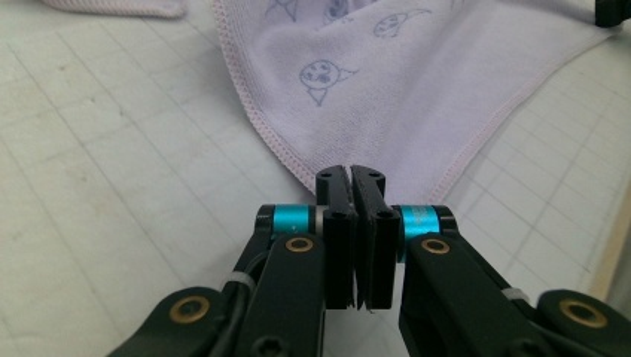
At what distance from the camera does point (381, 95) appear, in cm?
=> 15.9
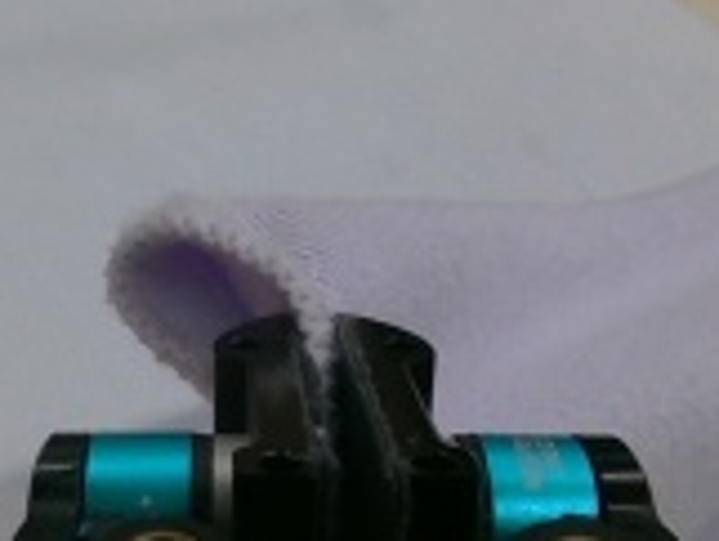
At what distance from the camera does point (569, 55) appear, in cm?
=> 43.7
